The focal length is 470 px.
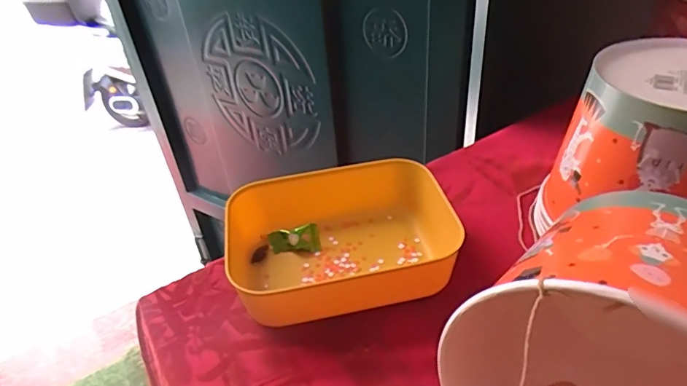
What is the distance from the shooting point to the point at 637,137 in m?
0.33

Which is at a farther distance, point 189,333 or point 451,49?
point 451,49

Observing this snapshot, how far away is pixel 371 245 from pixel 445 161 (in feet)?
0.57

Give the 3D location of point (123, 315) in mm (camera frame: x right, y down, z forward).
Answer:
(-706, 394, 1509)

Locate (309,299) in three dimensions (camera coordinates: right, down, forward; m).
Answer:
(-0.026, 0.082, 0.359)

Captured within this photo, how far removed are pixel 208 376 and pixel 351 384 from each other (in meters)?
0.11

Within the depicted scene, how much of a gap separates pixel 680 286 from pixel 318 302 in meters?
0.24

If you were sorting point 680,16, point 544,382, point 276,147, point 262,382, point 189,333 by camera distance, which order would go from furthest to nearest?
1. point 276,147
2. point 680,16
3. point 189,333
4. point 262,382
5. point 544,382

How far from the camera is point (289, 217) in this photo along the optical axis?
47.6cm

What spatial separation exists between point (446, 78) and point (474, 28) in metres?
0.07

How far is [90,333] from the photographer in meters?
1.50

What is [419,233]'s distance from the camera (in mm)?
457

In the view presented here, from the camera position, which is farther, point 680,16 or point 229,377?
point 680,16

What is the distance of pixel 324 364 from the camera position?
35.6 cm

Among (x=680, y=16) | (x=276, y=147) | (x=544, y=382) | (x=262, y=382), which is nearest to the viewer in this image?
(x=544, y=382)

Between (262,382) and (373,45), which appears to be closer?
(262,382)

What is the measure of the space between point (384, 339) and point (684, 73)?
0.31 meters

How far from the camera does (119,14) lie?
3.214 ft

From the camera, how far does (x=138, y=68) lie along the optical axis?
1163mm

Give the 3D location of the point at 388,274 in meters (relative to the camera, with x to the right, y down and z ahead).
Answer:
(0.034, 0.062, 0.356)

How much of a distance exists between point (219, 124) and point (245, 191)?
624 mm

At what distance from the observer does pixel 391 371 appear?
1.149ft

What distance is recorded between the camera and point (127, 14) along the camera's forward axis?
1.00 meters
